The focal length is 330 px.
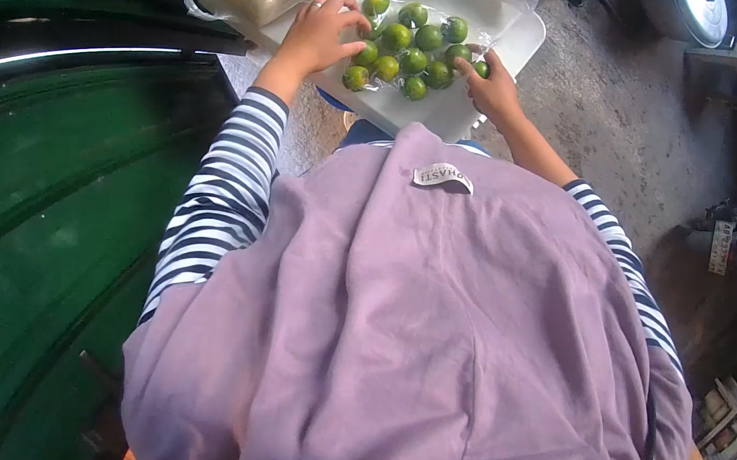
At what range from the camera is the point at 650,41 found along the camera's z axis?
1.00m

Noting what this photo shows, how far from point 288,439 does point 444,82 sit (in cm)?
48.5

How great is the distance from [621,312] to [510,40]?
0.48m

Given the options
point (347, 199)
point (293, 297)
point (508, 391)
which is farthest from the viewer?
point (347, 199)

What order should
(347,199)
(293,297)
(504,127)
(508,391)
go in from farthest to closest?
1. (504,127)
2. (347,199)
3. (293,297)
4. (508,391)

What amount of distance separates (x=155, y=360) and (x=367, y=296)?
0.14 m

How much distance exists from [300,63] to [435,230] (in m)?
0.29

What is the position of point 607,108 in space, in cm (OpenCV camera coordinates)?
(114.4, -58.8, 119.9)

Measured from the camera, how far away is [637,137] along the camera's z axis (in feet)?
4.02

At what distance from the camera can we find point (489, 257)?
0.20 metres

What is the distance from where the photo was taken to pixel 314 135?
4.310 ft

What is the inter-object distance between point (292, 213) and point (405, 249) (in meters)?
0.08

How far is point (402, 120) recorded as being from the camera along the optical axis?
0.52 metres

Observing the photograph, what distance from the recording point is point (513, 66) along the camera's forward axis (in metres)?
0.48

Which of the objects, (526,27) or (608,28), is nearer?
(526,27)

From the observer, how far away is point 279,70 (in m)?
0.36

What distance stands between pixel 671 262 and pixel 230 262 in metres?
2.56

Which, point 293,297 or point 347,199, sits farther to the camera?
point 347,199

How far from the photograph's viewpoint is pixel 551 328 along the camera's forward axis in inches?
6.18

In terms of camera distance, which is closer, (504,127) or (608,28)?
(504,127)

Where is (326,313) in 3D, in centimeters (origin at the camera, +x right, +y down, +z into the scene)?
(-2.2, 4.3, 16.7)

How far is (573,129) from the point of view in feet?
4.09

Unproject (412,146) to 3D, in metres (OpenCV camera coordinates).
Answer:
(0.034, -0.065, 0.249)
